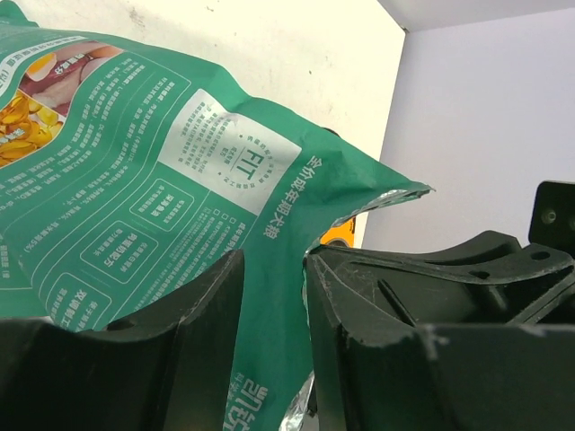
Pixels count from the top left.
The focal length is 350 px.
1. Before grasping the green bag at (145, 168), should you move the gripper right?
No.
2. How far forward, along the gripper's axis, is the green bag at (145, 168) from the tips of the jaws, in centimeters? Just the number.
6.3
